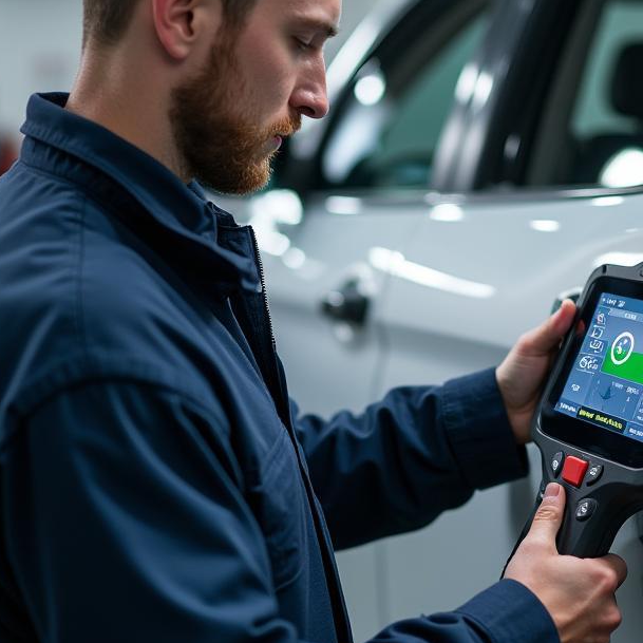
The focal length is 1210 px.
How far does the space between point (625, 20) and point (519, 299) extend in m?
6.68

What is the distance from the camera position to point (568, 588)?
3.64 feet

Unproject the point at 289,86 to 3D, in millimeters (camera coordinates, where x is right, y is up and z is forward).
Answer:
(-30, 224, 1163)

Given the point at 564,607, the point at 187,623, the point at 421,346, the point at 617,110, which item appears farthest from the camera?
the point at 617,110

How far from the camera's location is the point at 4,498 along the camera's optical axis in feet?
3.12

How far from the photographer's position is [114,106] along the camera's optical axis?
3.71 ft

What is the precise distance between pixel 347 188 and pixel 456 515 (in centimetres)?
116

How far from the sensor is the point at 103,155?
109 centimetres

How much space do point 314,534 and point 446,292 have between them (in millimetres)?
569

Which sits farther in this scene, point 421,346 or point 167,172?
point 421,346

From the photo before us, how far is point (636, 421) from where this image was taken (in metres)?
1.17

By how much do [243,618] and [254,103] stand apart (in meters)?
0.48

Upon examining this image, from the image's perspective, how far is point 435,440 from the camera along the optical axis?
1.50 m

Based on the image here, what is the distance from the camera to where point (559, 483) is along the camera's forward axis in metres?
1.23

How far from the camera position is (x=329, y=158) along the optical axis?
2.64 m

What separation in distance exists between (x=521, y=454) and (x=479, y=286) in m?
0.28

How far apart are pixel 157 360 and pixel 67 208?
0.60ft

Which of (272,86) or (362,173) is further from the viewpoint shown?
(362,173)

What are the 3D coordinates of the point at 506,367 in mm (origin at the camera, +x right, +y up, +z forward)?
(221, -56, 1444)

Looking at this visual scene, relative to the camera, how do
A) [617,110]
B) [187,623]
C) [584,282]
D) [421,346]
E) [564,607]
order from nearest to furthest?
[187,623]
[564,607]
[584,282]
[421,346]
[617,110]

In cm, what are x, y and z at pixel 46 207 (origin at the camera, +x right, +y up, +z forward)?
(-24, 10, 107)

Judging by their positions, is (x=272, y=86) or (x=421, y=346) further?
(x=421, y=346)

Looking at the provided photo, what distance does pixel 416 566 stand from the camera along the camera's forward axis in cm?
176
